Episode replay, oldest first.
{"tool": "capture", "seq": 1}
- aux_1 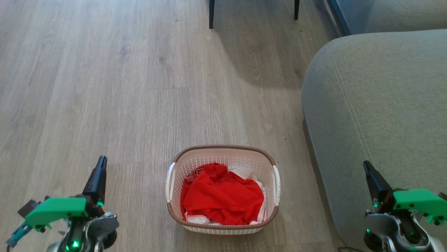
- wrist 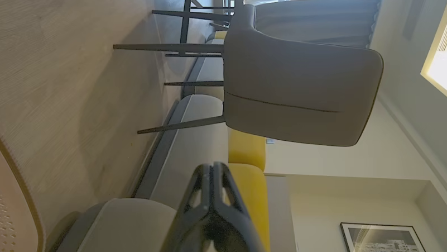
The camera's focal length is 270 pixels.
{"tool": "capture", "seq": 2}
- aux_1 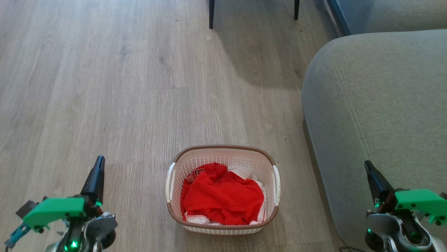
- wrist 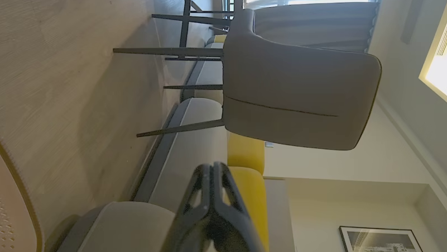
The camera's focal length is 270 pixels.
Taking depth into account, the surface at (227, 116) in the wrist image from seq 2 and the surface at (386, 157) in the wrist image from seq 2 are 2.57 metres apart.
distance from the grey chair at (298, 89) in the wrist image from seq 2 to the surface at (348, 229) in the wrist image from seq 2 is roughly 2.26 metres
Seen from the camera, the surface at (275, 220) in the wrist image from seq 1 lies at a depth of 2.24 metres.
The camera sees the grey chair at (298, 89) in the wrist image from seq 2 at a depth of 0.98 metres.
